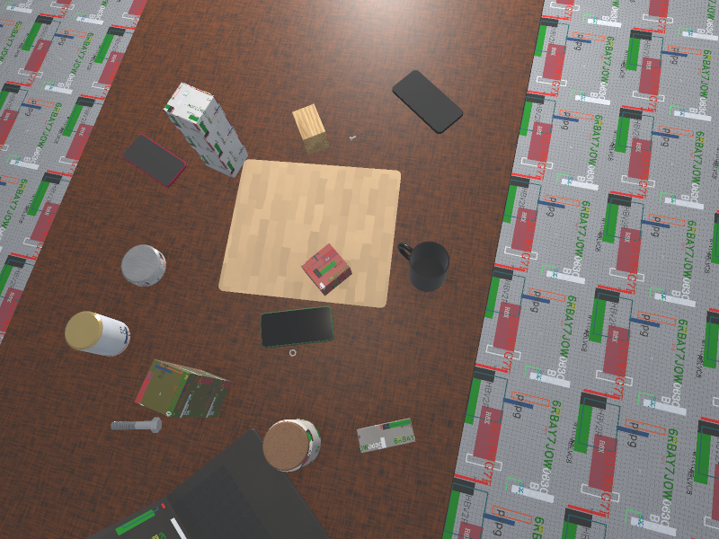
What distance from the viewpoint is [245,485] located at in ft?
3.136

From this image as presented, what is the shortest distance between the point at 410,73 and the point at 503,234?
2.772 feet

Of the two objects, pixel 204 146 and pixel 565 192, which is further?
pixel 565 192

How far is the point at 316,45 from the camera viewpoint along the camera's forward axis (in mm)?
1227

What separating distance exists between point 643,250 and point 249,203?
1.395 meters

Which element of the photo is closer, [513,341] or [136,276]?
[136,276]

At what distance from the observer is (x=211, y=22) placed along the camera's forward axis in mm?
1273

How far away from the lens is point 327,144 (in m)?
1.135

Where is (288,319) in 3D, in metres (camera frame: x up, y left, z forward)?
(-0.101, 0.144, 1.040)

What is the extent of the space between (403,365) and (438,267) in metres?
0.210

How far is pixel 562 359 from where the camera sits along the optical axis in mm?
1709

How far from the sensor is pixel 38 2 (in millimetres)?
2331

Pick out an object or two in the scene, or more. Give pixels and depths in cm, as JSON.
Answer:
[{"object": "phone", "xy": [427, 101], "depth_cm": 115.0}, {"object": "mug", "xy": [426, 264], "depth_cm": 105.1}]

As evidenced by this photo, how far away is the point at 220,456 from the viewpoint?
97.4 cm

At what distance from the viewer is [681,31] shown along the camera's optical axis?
79.12 inches

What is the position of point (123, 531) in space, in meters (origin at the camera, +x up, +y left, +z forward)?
(-0.434, 0.391, 0.854)

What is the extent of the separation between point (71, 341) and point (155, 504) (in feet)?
1.102

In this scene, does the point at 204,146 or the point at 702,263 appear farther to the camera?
the point at 702,263
